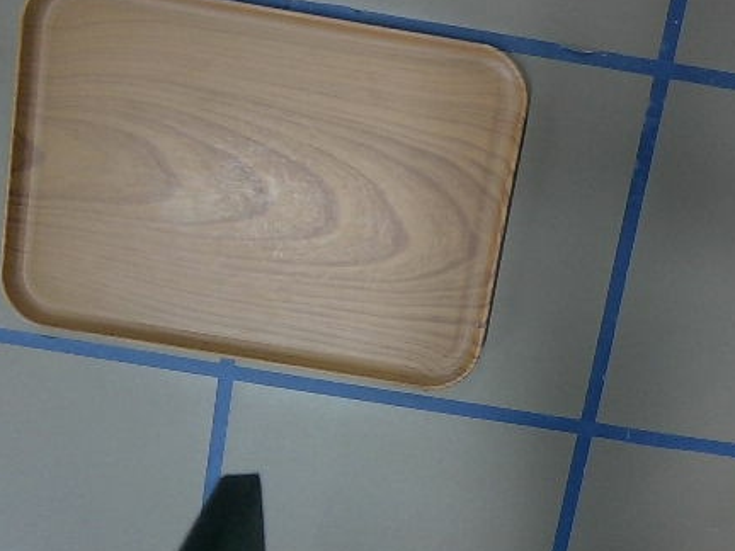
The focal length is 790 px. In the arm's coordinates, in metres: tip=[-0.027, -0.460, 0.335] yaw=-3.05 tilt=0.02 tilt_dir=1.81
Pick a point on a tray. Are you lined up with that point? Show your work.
Tray: at (252, 181)
Where the gripper would land: (458, 228)
Offset right in the image ~ -0.130 m
Offset up in the image ~ 0.033 m
Image right, in the arm's axes = (cos(yaw), sin(yaw)) = (cos(-3.05), sin(-3.05)) = (-0.996, -0.091)
Image up, in the arm's axes = (-sin(yaw), cos(yaw)) = (0.091, -0.996)
Move = offset right * image right + offset up * image up = -0.130 * (-0.996, -0.091) + 0.033 * (0.091, -0.996) = (0.132, -0.021) m
Goal = tip + move = (-0.027, -0.460) + (0.132, -0.021) = (0.105, -0.481) m
Length of the move = sqrt(0.132**2 + (-0.021)**2) = 0.134 m
Lined up (within 0.02 m)? 0.134 >= 0.02, so no
